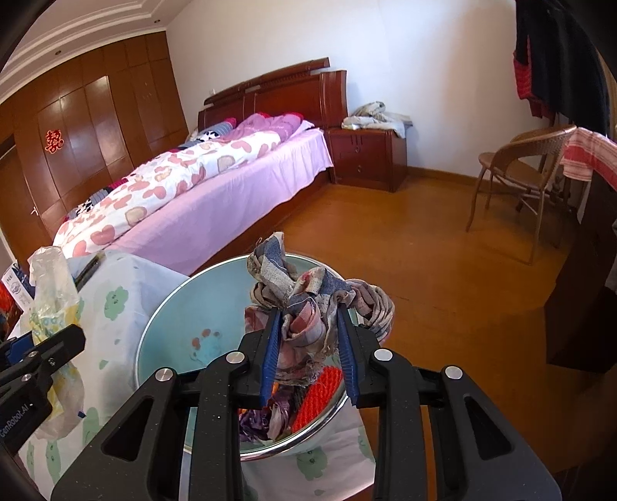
The z-distance from the camera to the pale blue basin at (181,305) is 25.2 cm.
The z-distance from the camera to the crumpled plaid cloth at (305,305) is 10.8 cm.
The z-distance from the camera to the bed at (216,193) is 109.5 cm.
The z-distance from the camera to pixel (445,138) is 147.2 cm.
The z-distance from the camera to pixel (276,53) is 171.6 cm.
